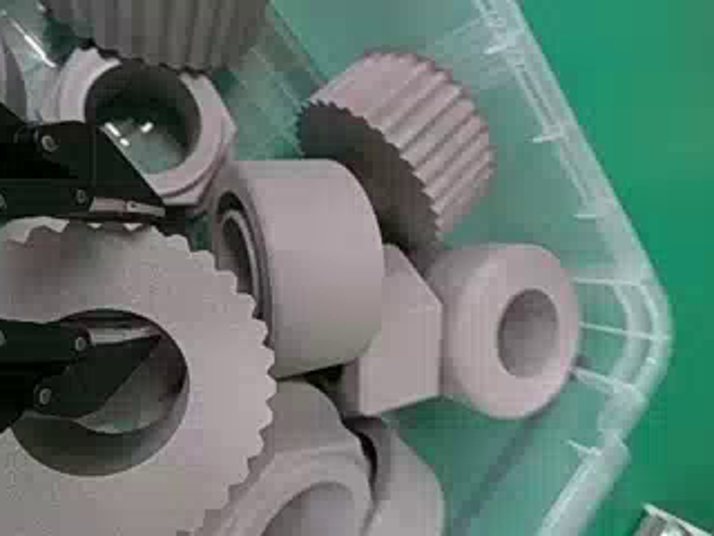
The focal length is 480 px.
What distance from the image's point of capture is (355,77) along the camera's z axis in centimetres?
22.8

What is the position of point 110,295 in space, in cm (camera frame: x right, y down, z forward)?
(-7.7, 0.9, 14.9)

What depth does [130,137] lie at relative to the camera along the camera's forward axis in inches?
10.04

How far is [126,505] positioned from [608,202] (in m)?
0.242

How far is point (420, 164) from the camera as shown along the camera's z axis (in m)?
0.222

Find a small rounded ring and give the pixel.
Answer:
(561, 324)

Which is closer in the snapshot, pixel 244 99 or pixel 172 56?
pixel 172 56

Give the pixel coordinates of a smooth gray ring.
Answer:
[329, 257]

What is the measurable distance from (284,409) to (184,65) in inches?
6.41

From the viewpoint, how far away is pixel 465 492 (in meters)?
0.291

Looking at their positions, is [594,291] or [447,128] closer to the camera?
[447,128]

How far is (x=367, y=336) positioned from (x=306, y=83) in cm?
17.4

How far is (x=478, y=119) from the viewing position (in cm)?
23.5

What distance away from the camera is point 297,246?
19.3 cm

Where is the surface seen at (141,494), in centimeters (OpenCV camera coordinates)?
(-7.0, 7.4, 15.4)

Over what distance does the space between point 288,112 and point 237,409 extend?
199 millimetres

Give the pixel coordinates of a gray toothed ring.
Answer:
(228, 362)

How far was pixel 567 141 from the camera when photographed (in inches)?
8.85

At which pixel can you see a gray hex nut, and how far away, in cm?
(215, 135), 22.7 cm

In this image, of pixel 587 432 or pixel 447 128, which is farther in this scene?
pixel 587 432

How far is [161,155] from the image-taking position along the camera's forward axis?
0.262 meters

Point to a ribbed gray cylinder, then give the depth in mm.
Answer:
(440, 135), 226 mm
